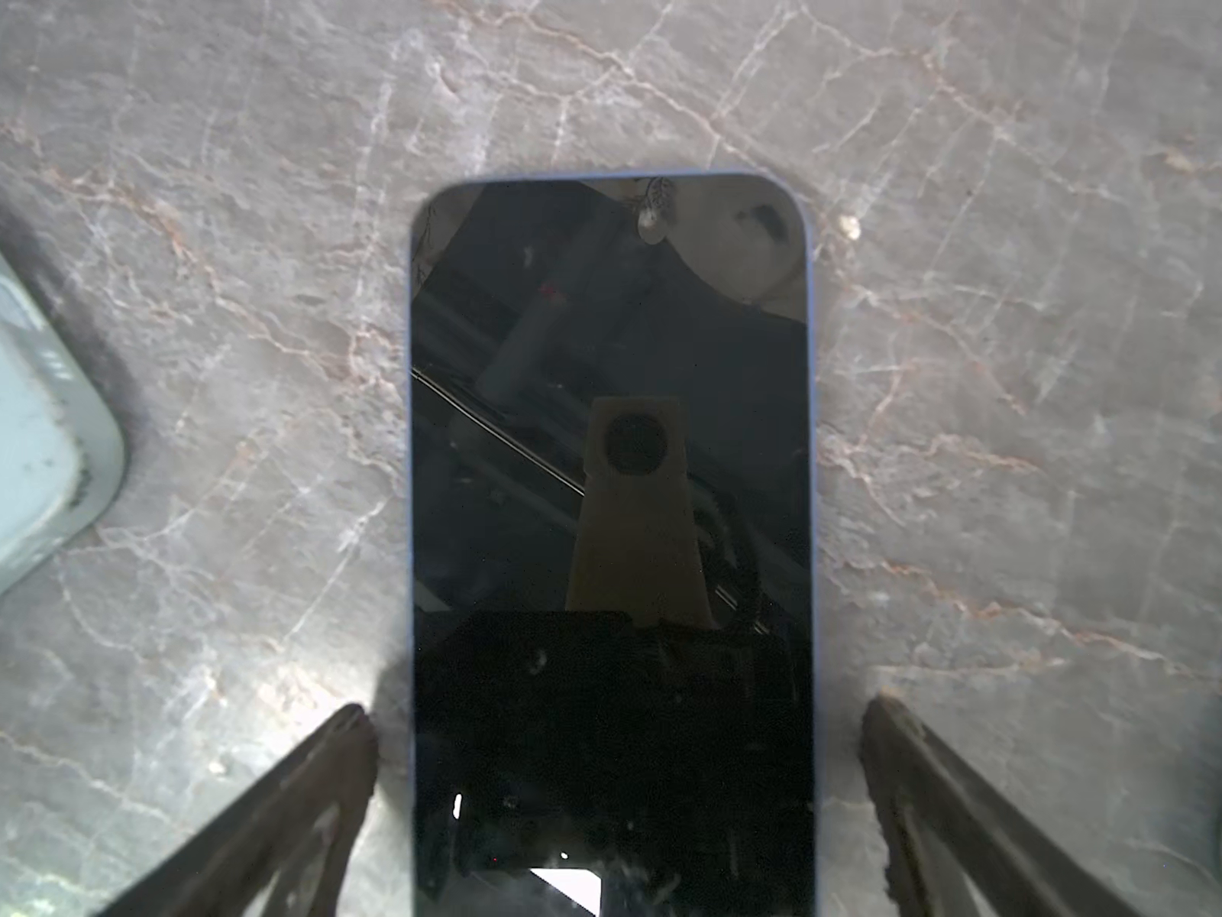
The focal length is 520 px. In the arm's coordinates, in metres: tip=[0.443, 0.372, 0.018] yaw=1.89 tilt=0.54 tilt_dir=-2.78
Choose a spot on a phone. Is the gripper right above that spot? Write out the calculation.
Phone: at (612, 476)
Going straight down, the gripper lands at: (609, 735)
Gap right in the image: about 0.001 m
Gap up in the image: about 0.044 m
Image right, in the arm's axes = (cos(yaw), sin(yaw)) = (cos(1.89), sin(1.89)) = (-0.314, 0.949)
Image up, in the arm's axes = (-sin(yaw), cos(yaw)) = (-0.949, -0.314)
Move = gap right * image right + gap up * image up = 0.001 * (-0.314, 0.949) + 0.044 * (-0.949, -0.314) = (-0.042, -0.013) m
Goal = tip + move = (0.443, 0.372) + (-0.042, -0.013) = (0.401, 0.359) m
Distance to move = sqrt((-0.042)^2 + (-0.013)^2) = 0.044 m
Lined up (within 0.02 m)? 0.044 >= 0.02, so no
